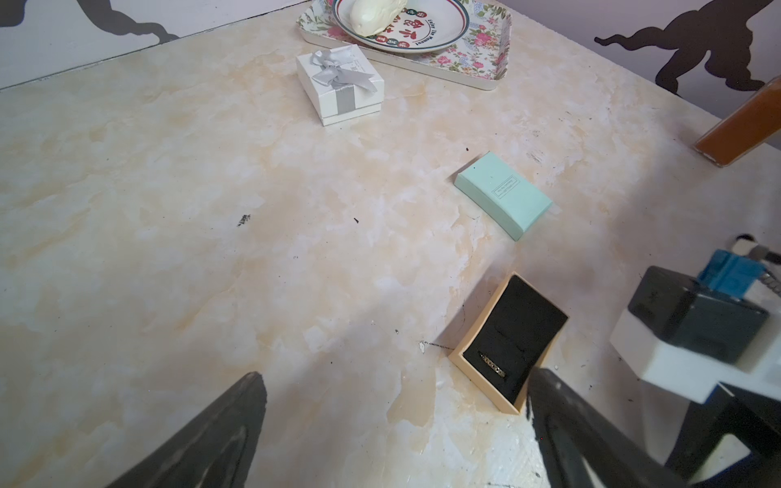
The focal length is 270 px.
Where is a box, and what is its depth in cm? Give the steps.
Position in the image: (340, 100)
Edges: (333, 49), (351, 117)
Span in pixels = sqrt((351 - 333)^2 + (117 - 49)^2) = 70 px
Physical span ≈ 7.5 cm
Depth = focal length * physical span / span in pixels = 270 * 7.5 / 70 = 28.9 cm
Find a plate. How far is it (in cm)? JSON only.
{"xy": [432, 22], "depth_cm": 42.4}
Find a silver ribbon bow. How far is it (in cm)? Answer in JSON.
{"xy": [337, 77], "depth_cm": 28.6}
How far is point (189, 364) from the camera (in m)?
0.18
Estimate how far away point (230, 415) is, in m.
0.08
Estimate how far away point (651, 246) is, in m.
0.27
